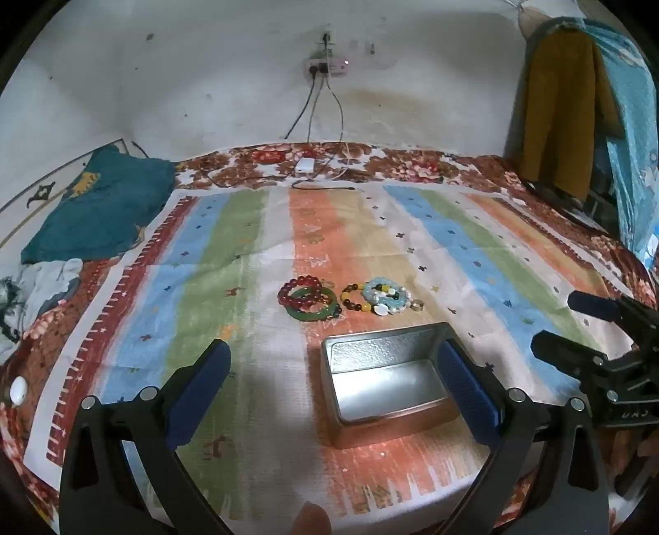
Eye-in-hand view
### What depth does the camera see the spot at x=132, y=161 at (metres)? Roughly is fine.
Approx. 0.66 metres

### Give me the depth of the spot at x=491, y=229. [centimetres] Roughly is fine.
Approx. 63 centimetres

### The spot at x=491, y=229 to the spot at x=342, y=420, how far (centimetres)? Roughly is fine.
Approx. 69 centimetres

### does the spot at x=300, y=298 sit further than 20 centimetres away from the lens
Yes

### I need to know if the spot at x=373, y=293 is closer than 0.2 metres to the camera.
No

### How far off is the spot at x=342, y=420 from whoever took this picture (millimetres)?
Approx. 167 millimetres

